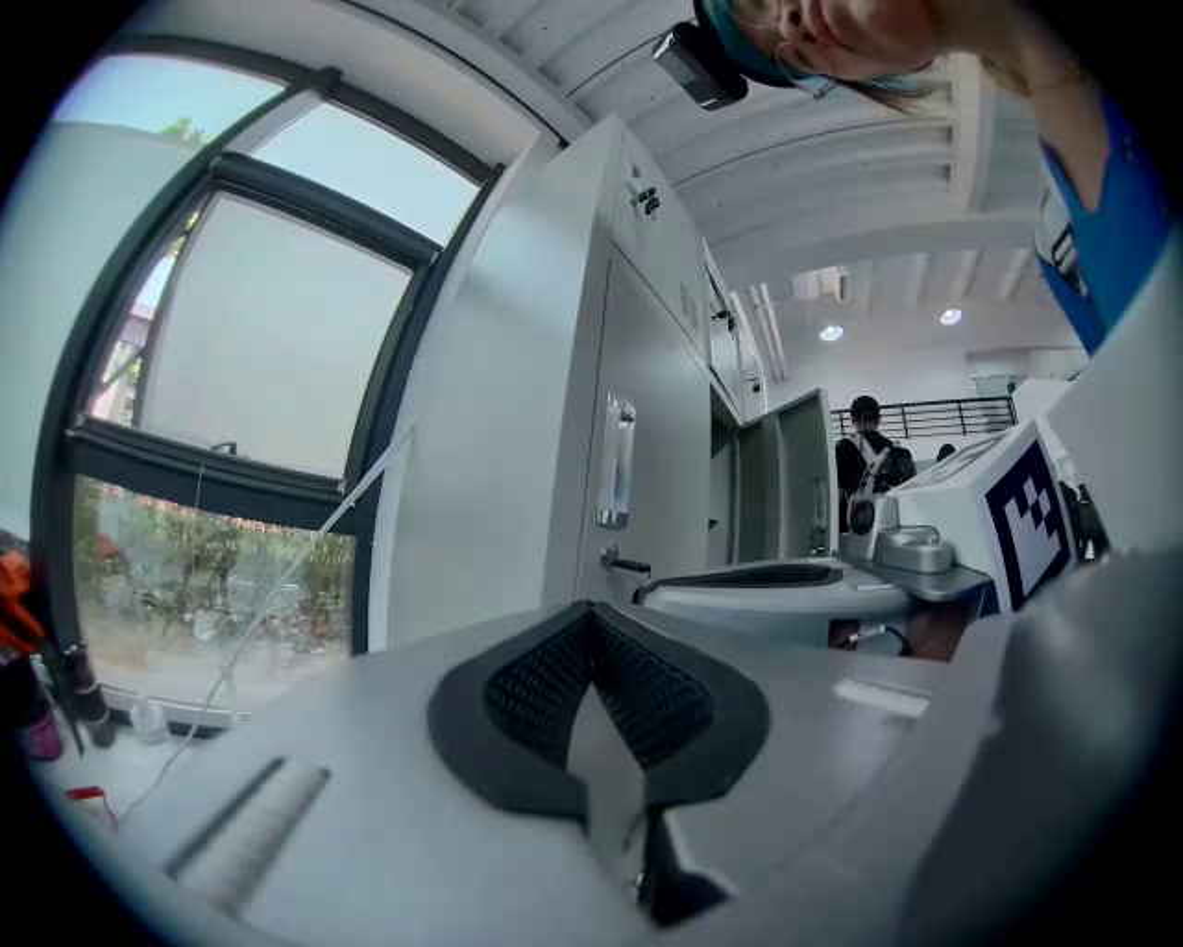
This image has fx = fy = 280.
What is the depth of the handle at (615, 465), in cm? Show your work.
True span ≈ 11.0 cm
Opposite edges: (611, 528), (621, 399)
Span in pixels = √((621 − 611)² + (528 − 399)²) = 129 px
Distance = focal length × true span / span in pixels = 280 × 11.0 / 129 = 23.9 cm
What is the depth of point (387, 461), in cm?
43.1
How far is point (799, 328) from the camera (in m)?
4.431
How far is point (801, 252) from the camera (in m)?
1.149
